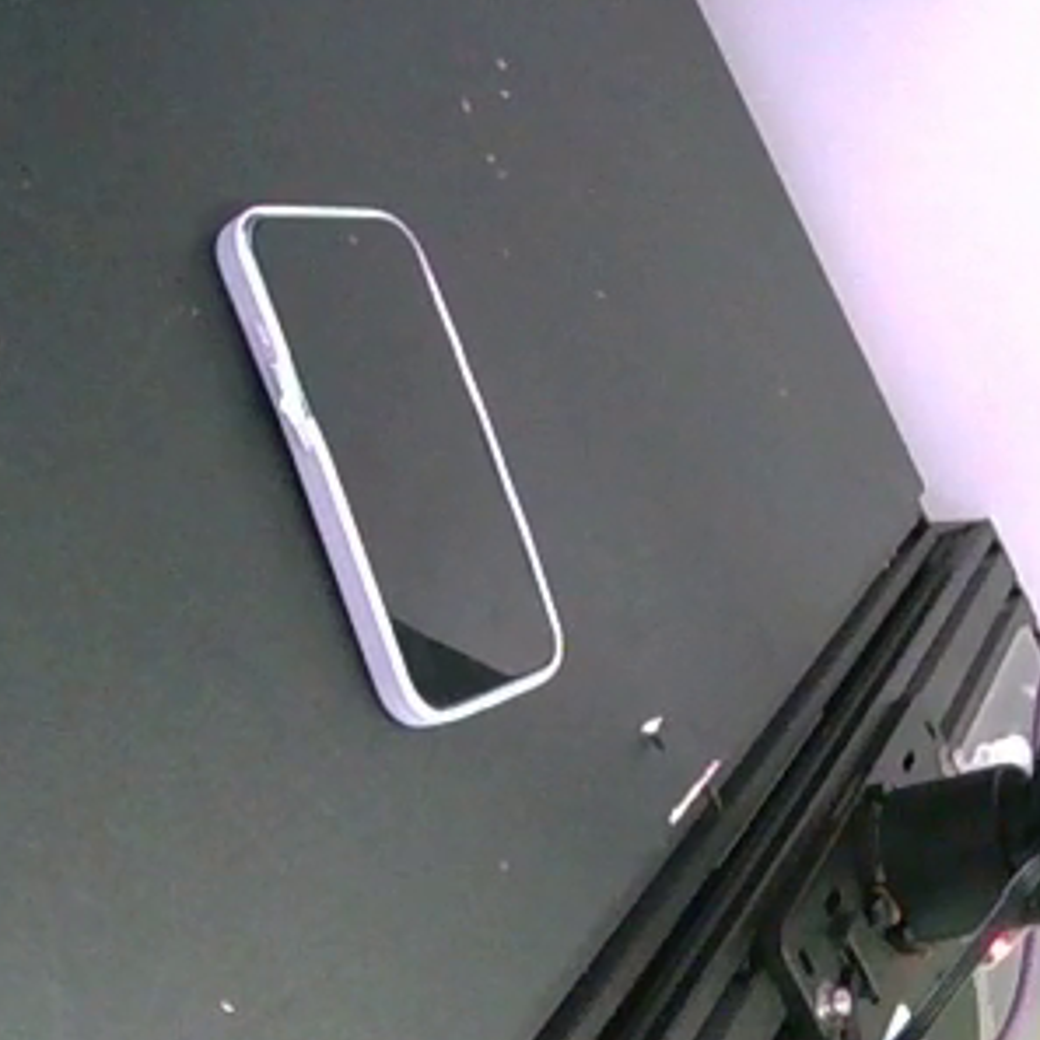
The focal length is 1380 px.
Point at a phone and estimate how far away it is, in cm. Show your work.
Location: (344, 316)
Edge pixels: (304, 208), (489, 707)
Span in the image = √((489 − 304)² + (707 − 208)²) = 532 px
True span ≈ 15.2 cm
Depth = focal length × true span / span in the image = 1380 × 15.2 / 532 = 39.4 cm
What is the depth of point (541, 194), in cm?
51.9
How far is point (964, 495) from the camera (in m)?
0.80
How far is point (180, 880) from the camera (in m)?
0.31
